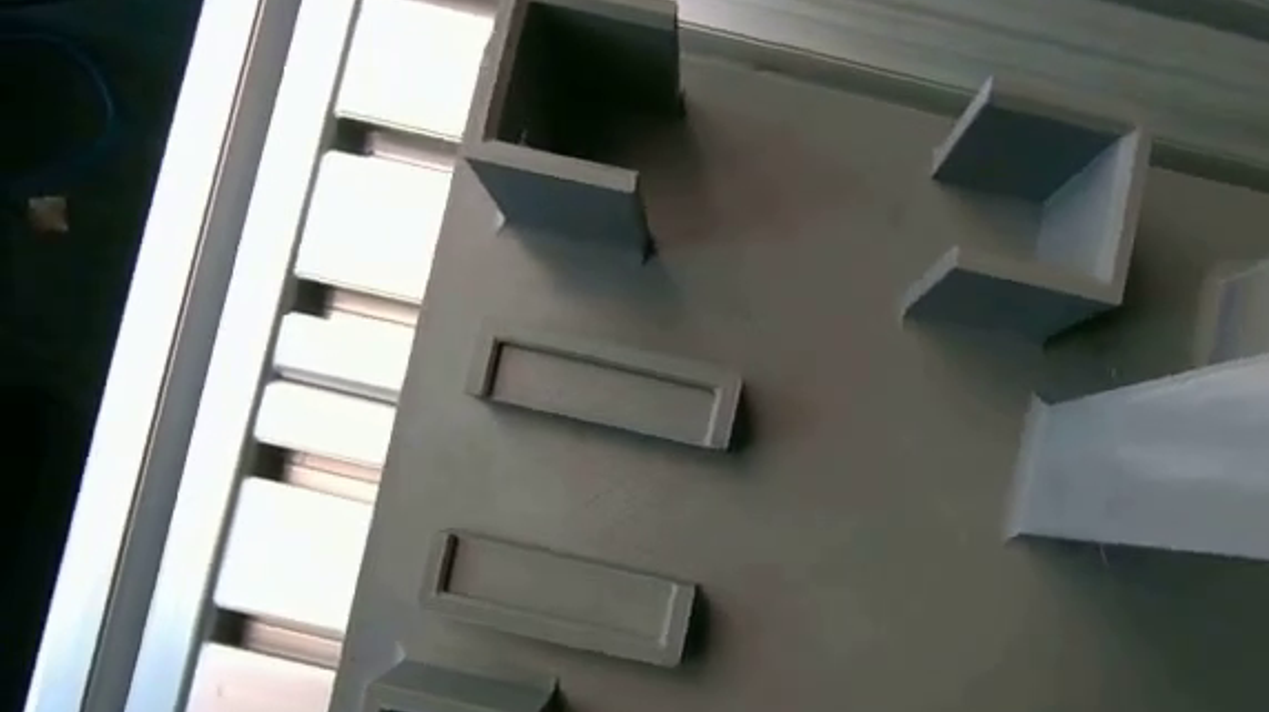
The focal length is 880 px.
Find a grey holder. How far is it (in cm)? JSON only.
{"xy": [1048, 174], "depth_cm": 18.5}
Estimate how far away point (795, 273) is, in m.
0.200
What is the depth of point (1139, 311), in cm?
20.2
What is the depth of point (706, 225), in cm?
20.0
